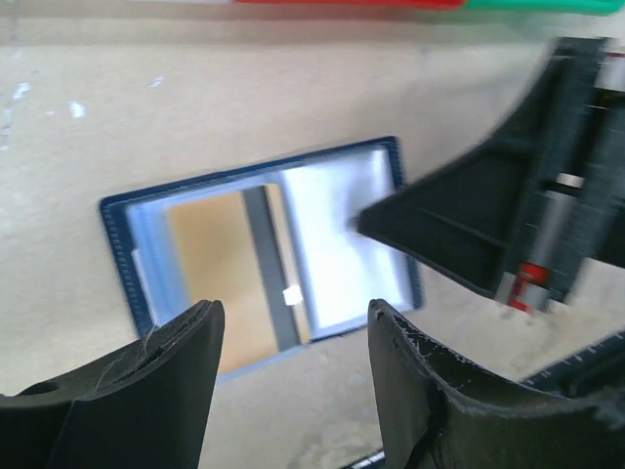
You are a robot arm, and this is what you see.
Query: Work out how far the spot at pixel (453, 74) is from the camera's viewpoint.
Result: 25.6cm
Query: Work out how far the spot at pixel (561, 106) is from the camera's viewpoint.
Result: 14.4cm
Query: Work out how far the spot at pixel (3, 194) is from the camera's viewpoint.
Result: 18.0cm
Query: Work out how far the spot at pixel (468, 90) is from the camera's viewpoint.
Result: 26.1cm
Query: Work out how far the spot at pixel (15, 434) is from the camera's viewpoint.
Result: 4.5cm
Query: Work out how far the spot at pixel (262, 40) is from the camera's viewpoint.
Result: 21.2cm
